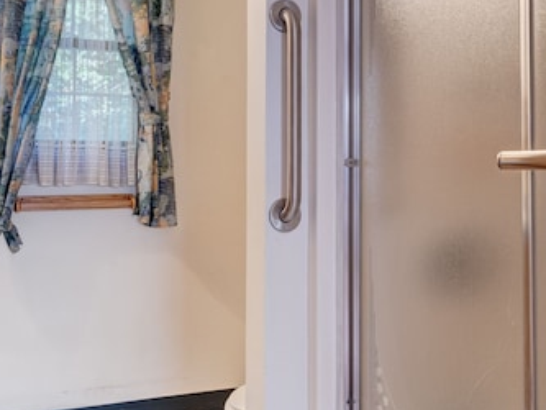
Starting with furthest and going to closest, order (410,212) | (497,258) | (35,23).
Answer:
(35,23), (410,212), (497,258)

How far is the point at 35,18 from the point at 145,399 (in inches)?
66.3

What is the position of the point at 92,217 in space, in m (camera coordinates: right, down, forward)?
(-0.77, 0.05, 3.07)

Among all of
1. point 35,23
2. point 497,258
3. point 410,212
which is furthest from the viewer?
point 35,23

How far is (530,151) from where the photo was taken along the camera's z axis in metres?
1.09

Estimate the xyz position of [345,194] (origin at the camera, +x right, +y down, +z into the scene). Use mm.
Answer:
(174, -26, 1671)

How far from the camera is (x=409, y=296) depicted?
1488 mm

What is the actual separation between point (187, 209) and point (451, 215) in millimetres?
1996

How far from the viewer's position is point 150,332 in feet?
10.4

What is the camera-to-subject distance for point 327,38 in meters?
1.65

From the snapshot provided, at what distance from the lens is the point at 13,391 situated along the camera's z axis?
2991 mm

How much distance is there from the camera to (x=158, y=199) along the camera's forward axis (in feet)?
10.1

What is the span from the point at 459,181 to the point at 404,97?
0.83 ft

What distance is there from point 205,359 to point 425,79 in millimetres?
2198

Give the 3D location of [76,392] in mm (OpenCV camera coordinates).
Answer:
(-824, 785, 3080)

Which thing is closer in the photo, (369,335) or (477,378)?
(477,378)

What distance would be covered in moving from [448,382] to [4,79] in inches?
86.0

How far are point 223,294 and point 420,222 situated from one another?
6.43ft

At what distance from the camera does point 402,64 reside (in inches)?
58.0

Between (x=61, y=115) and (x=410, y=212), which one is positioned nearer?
(x=410, y=212)

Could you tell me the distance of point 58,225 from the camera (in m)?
3.02

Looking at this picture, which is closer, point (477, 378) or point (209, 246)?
point (477, 378)

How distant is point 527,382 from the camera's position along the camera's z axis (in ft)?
3.75
